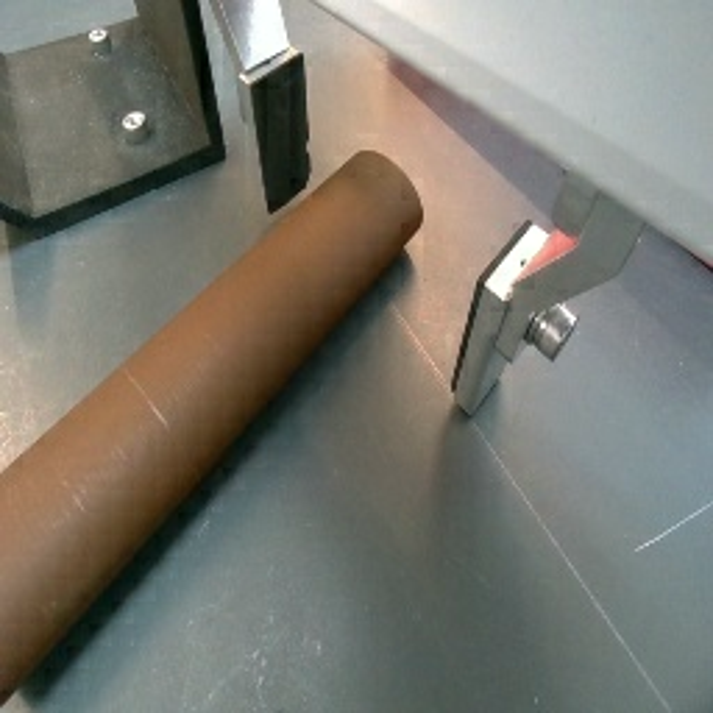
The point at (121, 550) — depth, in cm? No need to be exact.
10 cm

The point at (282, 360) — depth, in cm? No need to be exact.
12 cm

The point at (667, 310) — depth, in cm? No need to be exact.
15 cm

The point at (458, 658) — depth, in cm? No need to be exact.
10 cm

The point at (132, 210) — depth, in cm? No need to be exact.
18 cm

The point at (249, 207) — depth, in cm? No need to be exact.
18 cm

